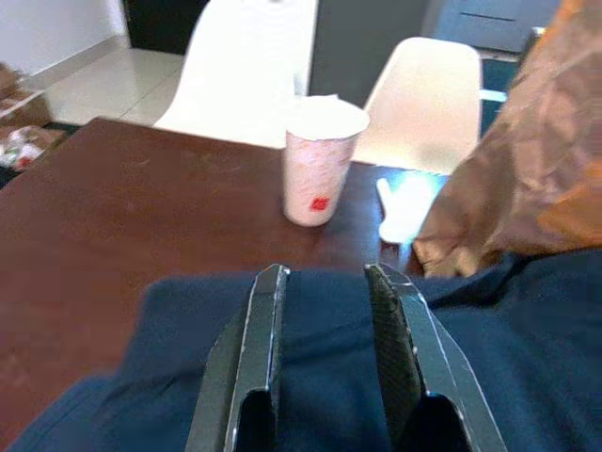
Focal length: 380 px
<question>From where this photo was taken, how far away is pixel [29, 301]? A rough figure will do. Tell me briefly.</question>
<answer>The range from the camera to pixel [29, 301] is 13 in.</answer>
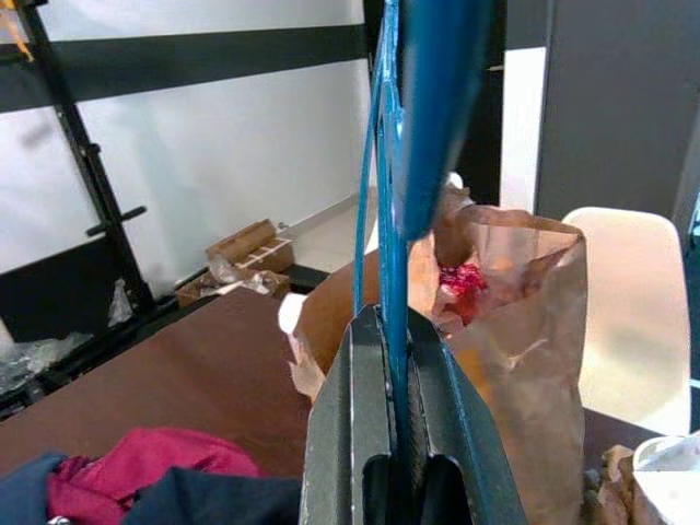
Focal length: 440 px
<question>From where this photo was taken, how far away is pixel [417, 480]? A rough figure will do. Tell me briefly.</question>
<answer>The range from the camera to pixel [417, 480] is 3 in.</answer>
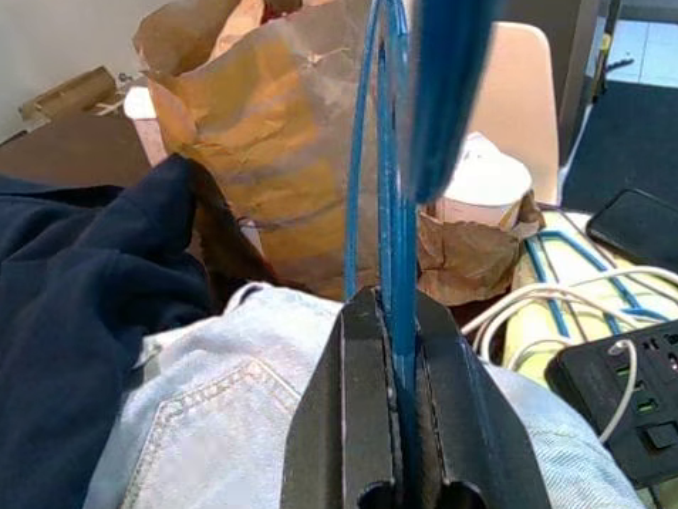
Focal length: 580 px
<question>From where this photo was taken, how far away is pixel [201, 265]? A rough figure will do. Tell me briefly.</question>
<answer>The range from the camera to pixel [201, 265] is 17 in.</answer>
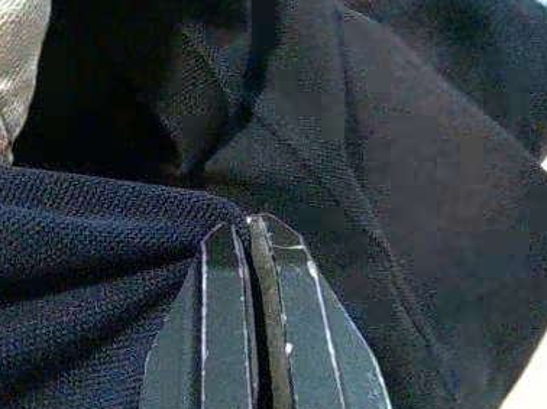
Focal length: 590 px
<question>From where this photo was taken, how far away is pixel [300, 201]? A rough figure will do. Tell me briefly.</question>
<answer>The range from the camera to pixel [300, 201] is 5 in.</answer>
